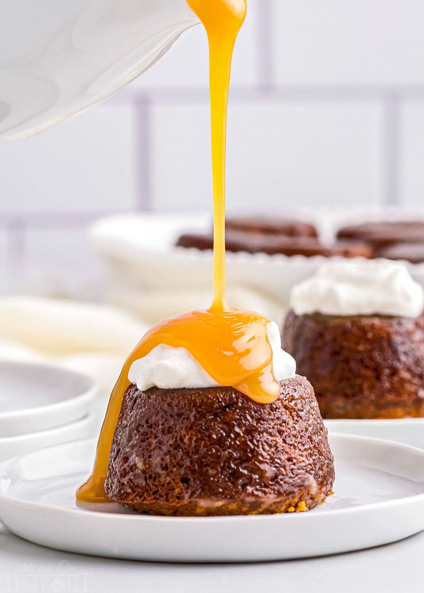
(1) longest dimension the cake's browned crust seen at column 219, row 451
A rough figure will do. Spell it out.
Solution: Seven centimetres
(2) What's the span of the whipped cream dollop seen at column 190, row 370 along its longest direction? A rough figure will do. Spell it out.
Solution: Six centimetres
